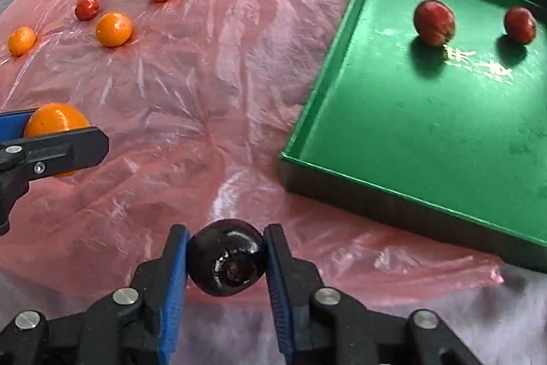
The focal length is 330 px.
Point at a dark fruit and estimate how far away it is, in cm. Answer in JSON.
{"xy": [227, 254], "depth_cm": 10.6}
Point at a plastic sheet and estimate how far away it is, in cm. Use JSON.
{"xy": [197, 104], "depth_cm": 22.9}
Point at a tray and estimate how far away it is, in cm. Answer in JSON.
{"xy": [480, 143], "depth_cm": 16.0}
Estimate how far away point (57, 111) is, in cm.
14.4
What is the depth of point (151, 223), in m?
0.183
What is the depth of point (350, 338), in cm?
6.1
